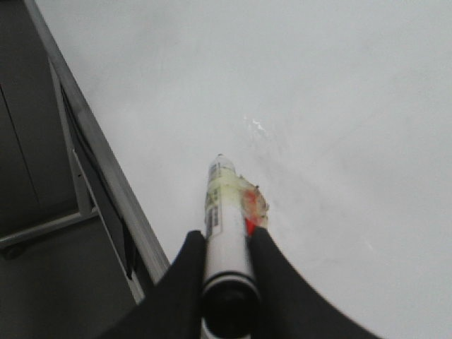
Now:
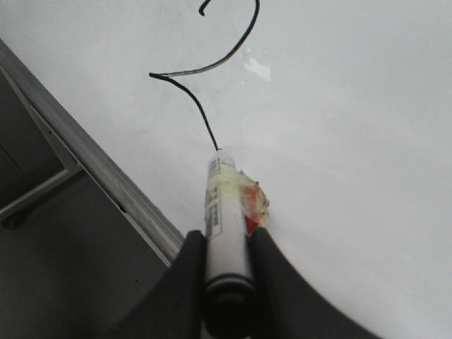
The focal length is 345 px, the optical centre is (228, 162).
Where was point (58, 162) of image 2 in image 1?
[75, 204]
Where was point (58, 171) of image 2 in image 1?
[72, 212]
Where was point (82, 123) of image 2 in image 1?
[146, 210]
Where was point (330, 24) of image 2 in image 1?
[411, 209]
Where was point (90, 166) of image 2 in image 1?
[142, 254]
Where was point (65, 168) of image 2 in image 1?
[79, 211]
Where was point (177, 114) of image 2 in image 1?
hidden
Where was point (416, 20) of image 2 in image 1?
out of view
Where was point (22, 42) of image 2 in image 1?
[109, 120]
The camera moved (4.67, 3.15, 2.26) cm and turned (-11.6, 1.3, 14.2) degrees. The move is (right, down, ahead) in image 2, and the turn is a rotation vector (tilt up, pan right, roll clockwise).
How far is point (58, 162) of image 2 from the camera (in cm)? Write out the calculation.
In image 1: (75, 204)
Lens distortion: small
With the camera's turn undone = (75, 204) rotated by (11.6, -1.3, -14.2) degrees = (74, 172)
Parallax in x = 74 - 58 = 16 px
Pixels from centre = 74 - 228 = -154 px
Depth = (focal length * move right - pixels from centre * move ahead) / parallax = (345 * 4.67 - (-154) * 2.26) / 16 = (1611.15 - (-348.04)) / 16 = 1959.19 / 16 = 122.4 cm
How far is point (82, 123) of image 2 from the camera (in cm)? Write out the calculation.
In image 1: (146, 210)
Lens distortion: small
With the camera's turn undone = (146, 210) rotated by (11.6, -1.3, -14.2) degrees = (145, 160)
Parallax in x = 145 - 82 = 63 px
Pixels from centre = 145 - 228 = -83 px
Depth = (focal length * move right - pixels from centre * move ahead) / parallax = (345 * 4.67 - (-83) * 2.26) / 63 = (1611.15 - (-187.58)) / 63 = 1798.73 / 63 = 28.6 cm
